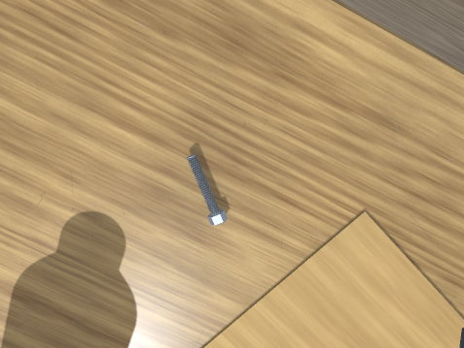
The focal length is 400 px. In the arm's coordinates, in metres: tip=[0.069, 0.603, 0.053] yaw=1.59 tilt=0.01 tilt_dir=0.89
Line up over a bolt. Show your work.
Bolt: pixel (200, 176)
Going straight down, the gripper lands at: (221, 190)
Gap right in the picture ≈ -0.010 m
Gap up in the picture ≈ 0.009 m
Picture right, in the arm's axes = (cos(yaw), sin(yaw)) = (cos(1.59), sin(1.59)) = (-0.019, 1.000)
Picture up, in the arm's axes = (-sin(yaw), cos(yaw)) = (-1.000, -0.019)
Move = gap right × picture right + gap up × picture up = -0.010 × (-0.019, 1.000) + 0.009 × (-1.000, -0.019) = (-0.009, -0.010) m
Target = tip + move = (0.069, 0.603) + (-0.009, -0.010) = (0.060, 0.593) m
Distance to move = √((-0.009)² + (-0.010)²) = 0.013 m
Lined up before moving (within 0.02 m)? 0.013 < 0.02, so yes
